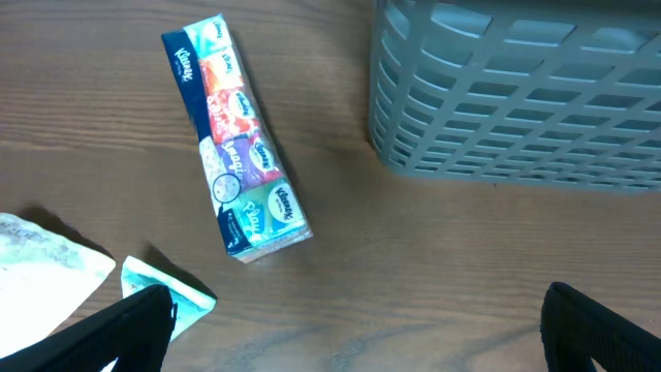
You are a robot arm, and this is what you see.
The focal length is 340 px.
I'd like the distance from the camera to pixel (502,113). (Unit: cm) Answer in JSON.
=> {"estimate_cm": 22.5}
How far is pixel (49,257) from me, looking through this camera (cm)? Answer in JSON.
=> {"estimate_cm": 29.8}
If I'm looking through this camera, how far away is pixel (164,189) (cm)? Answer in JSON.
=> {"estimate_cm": 35.8}
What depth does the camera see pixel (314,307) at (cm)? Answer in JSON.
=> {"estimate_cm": 32.2}
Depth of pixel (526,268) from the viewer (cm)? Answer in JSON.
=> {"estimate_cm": 34.5}
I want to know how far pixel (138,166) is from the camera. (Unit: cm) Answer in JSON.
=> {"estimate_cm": 36.7}
